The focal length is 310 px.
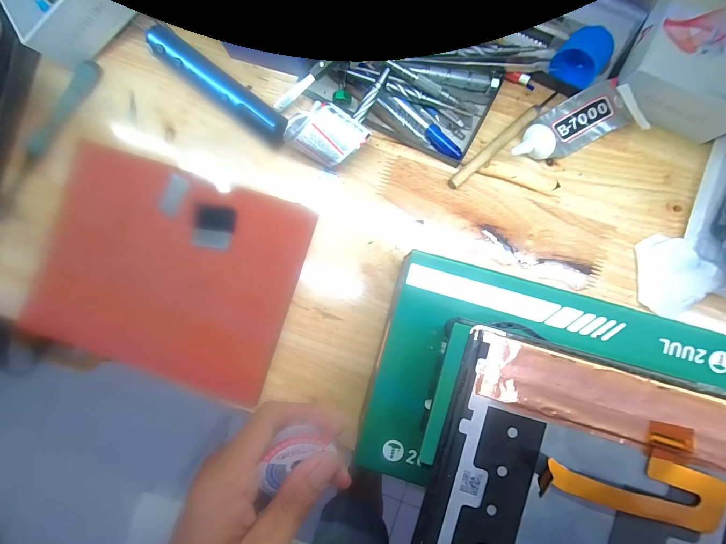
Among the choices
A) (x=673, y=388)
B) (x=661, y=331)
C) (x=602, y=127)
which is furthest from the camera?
(x=602, y=127)

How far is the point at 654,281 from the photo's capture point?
0.918 feet

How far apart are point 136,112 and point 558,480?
0.444 meters

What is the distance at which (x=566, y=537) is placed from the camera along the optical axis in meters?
0.154

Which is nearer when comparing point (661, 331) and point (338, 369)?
point (661, 331)

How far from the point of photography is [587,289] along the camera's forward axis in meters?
0.288

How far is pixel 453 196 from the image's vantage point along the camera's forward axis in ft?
0.976

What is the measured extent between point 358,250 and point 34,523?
1.676 meters

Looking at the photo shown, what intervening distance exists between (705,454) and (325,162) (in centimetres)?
30.7

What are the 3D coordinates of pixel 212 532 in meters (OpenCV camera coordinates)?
(-0.070, 0.121, 0.145)

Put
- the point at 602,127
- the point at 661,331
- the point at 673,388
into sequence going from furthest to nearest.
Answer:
the point at 602,127, the point at 661,331, the point at 673,388

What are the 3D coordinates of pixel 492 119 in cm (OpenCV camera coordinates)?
(12.2, -14.4, 29.5)

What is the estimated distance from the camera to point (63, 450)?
1135 mm

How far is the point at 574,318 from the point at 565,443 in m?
0.080

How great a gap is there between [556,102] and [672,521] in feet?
1.040

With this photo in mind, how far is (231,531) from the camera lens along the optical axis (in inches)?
5.88

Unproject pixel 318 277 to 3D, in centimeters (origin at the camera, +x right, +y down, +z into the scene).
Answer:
(-4.3, 0.5, 30.2)

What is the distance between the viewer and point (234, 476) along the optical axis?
15.6cm

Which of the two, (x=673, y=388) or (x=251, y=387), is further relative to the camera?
(x=251, y=387)

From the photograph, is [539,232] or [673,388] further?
[539,232]

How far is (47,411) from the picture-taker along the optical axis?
3.440 ft

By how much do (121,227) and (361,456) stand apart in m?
0.298

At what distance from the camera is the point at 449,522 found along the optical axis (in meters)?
0.157
